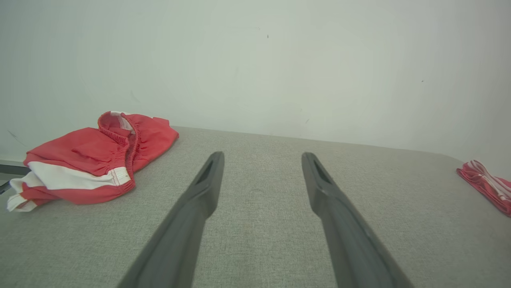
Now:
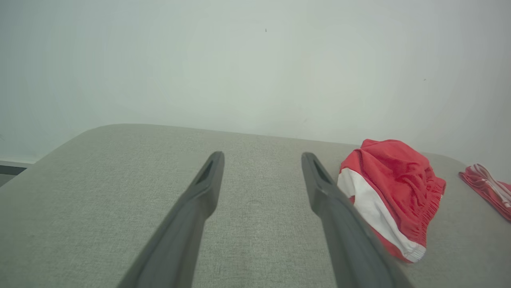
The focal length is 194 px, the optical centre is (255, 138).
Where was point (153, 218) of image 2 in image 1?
[164, 204]
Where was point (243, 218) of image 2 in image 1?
[246, 205]
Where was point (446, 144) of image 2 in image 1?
[447, 144]
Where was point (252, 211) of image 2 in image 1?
[255, 199]
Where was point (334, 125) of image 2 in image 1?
[334, 125]
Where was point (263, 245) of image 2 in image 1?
[265, 228]
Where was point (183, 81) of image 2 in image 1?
[189, 83]
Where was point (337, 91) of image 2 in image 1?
[337, 92]
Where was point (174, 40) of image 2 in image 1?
[181, 45]
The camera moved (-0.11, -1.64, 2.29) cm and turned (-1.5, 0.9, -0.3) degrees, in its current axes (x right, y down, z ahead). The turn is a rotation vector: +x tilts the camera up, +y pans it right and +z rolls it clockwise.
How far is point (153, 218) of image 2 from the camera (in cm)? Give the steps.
In image 1: (164, 204)
Lens distortion: small
Without the rotation = (164, 204) rotated by (1.5, -0.9, 0.3) degrees = (161, 198)
Shift in y = 198 - 218 = -20 px
Pixels from centre = 198 - 138 = 60 px
Depth = (focal length * move down - pixels from centre * move ahead) / shift = (194 * (-1.64) - 60 * 2.29) / (-20) = (-318.16 - 137.4) / (-20) = -455.56 / (-20) = 22.8 cm
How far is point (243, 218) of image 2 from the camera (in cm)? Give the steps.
In image 1: (246, 205)
Lens distortion: small
Without the rotation = (246, 205) rotated by (1.5, -0.9, 0.3) degrees = (243, 199)
Shift in y = 199 - 218 = -19 px
Pixels from centre = 199 - 138 = 61 px
Depth = (focal length * move down - pixels from centre * move ahead) / shift = (194 * (-1.64) - 61 * 2.29) / (-19) = (-318.16 - 139.69) / (-19) = -457.85 / (-19) = 24.1 cm
